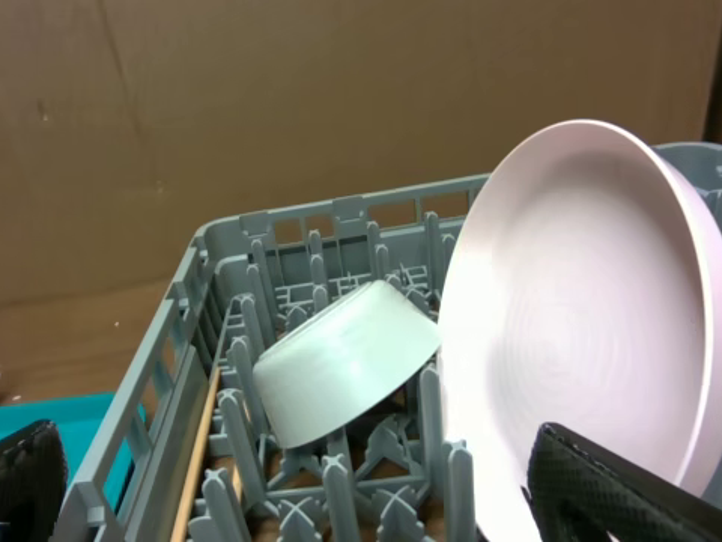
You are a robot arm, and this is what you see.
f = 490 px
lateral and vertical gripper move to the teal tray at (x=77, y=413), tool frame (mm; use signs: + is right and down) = [-180, 202]
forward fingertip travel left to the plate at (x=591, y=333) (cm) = 10.3
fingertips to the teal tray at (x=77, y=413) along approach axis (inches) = 9.5
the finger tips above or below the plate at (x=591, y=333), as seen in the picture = below
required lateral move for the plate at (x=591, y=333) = right
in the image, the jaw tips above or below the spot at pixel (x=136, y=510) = above
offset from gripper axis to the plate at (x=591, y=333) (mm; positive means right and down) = [124, 38]
